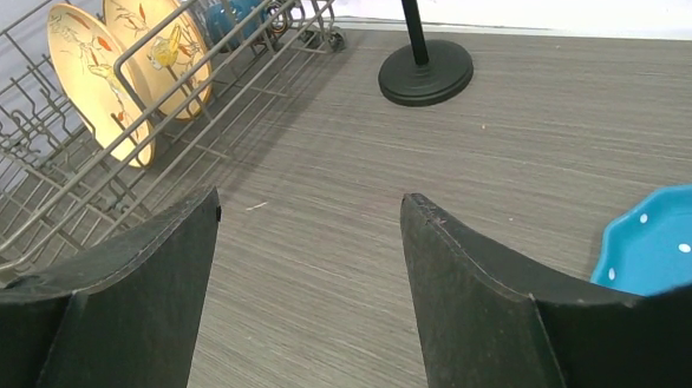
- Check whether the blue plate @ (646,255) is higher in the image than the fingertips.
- no
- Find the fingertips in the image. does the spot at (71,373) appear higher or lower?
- lower
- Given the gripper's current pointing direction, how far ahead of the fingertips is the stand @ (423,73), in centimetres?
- ~33.3 centimetres
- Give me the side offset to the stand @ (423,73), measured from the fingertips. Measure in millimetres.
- right 127 millimetres
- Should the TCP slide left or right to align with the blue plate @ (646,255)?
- right
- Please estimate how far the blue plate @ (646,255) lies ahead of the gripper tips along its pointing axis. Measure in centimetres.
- ~7.2 centimetres
